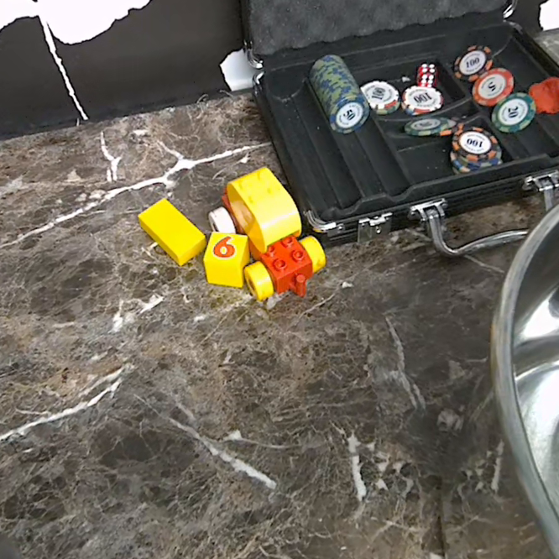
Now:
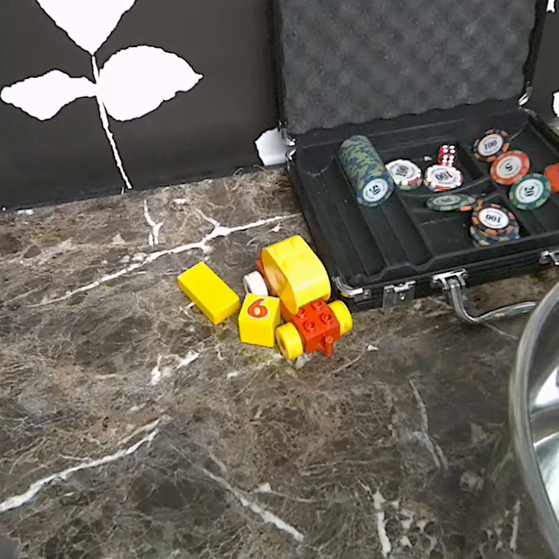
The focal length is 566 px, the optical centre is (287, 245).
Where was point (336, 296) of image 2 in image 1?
[308, 232]
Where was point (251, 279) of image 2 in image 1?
[217, 215]
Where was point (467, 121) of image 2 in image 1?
[447, 36]
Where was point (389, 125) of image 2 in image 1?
[363, 43]
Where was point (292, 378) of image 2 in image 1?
[263, 320]
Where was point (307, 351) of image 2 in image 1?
[278, 290]
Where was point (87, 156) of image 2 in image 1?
[34, 85]
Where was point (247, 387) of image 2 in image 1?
[215, 331]
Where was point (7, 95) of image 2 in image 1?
out of view
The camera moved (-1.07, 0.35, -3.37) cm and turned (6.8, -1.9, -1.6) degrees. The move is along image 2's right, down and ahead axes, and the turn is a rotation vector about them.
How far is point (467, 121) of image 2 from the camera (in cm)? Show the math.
Match in image 1: (447, 36)
Lens distortion: small, but non-square pixels can throw off triangulation
Depth by eye ≈ 64.4 cm
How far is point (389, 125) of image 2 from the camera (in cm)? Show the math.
Match in image 1: (363, 43)
Lens distortion: small, but non-square pixels can throw off triangulation
Depth by eye ≈ 63.4 cm
